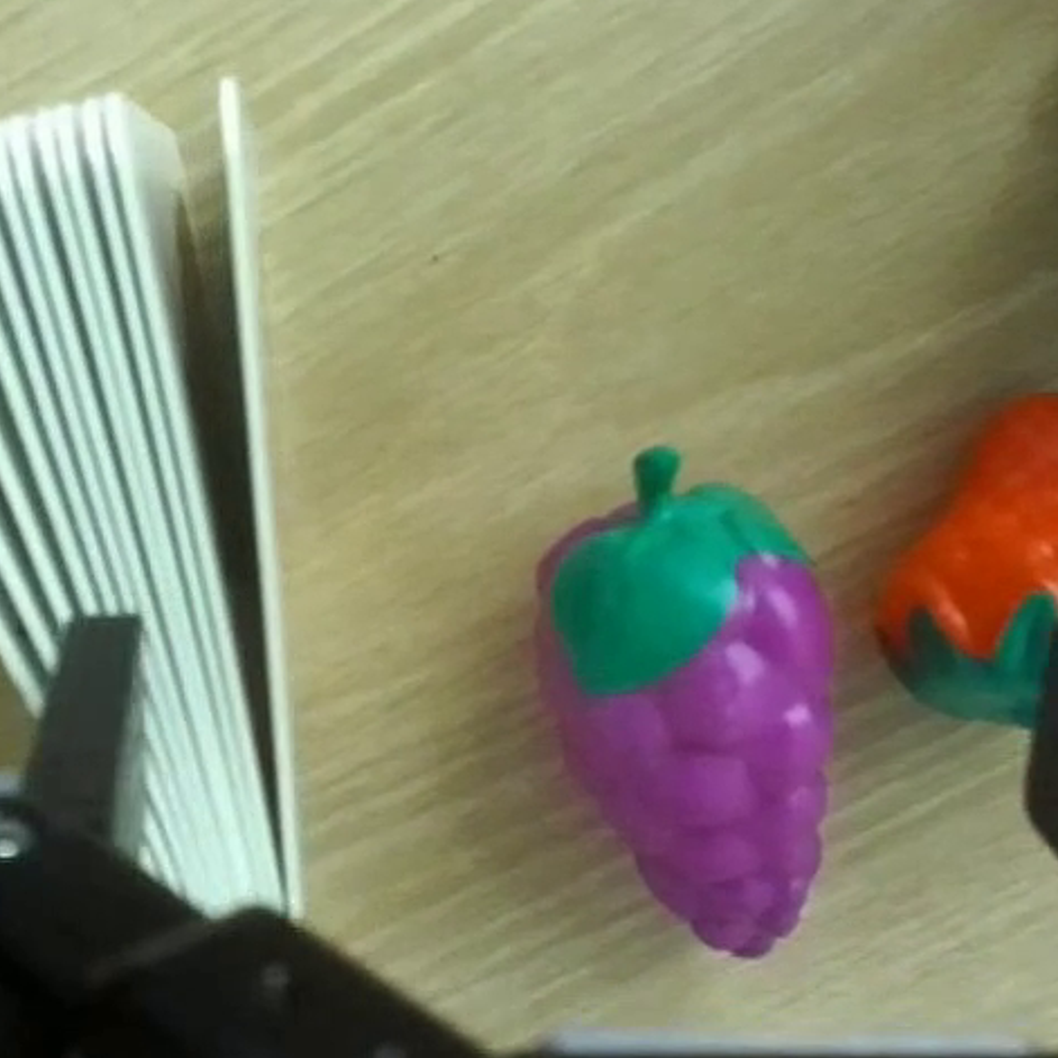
**Question:** For reaching the red toy strawberry at pixel (1034, 551), does the purple toy fruit at pixel (688, 715) go up or down in the picture?
**Answer:** up

**Question:** State which way the red toy strawberry at pixel (1034, 551) must move sideways for it to be horizontally centred in the photo.
**Answer:** left

**Question:** Does the purple toy fruit at pixel (688, 715) come in wider than 5.4 centimeters?
**Answer:** no

**Question:** in this photo, which way does the red toy strawberry at pixel (1034, 551) have to slide to end up at the purple toy fruit at pixel (688, 715): right or left?
**Answer:** left

